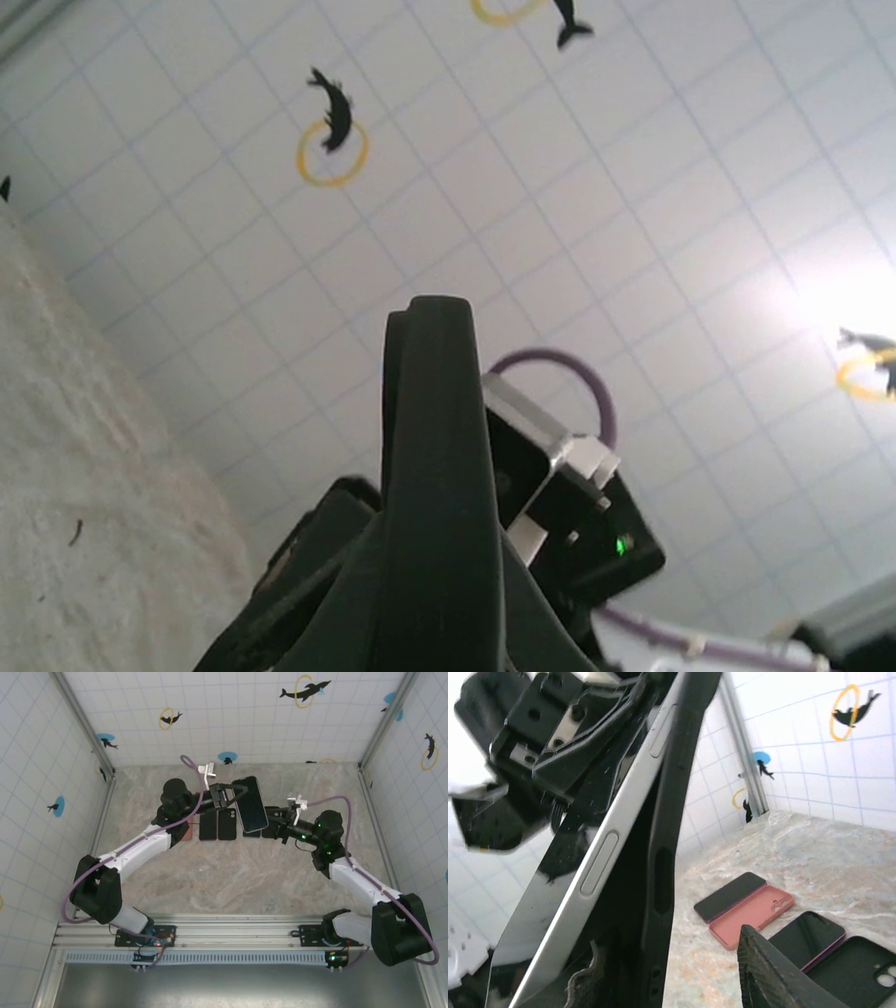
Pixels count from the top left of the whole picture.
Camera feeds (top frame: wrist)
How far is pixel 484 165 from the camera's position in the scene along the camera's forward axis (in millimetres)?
652

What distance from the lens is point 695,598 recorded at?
74.9 cm

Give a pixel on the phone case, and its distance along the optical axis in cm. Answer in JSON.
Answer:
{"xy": [436, 484], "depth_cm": 7.1}

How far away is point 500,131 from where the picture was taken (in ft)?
2.115

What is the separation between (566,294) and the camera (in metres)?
0.678

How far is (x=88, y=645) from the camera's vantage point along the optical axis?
42.5cm

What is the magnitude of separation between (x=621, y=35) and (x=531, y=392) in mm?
376

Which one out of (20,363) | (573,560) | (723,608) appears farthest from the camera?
(723,608)

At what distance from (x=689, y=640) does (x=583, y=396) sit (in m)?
0.340

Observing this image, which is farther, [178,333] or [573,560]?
[178,333]

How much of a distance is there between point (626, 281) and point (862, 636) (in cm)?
50.8

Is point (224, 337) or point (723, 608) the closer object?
point (224, 337)

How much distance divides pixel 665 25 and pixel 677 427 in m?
0.417

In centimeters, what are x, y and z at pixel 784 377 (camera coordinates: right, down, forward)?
(36.2, 4.5, 69.1)

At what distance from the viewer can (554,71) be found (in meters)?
0.631

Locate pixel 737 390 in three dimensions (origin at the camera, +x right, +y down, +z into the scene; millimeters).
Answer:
(313, 59, 695)

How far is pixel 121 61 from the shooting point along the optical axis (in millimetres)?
639

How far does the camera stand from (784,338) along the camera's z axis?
26.84 inches
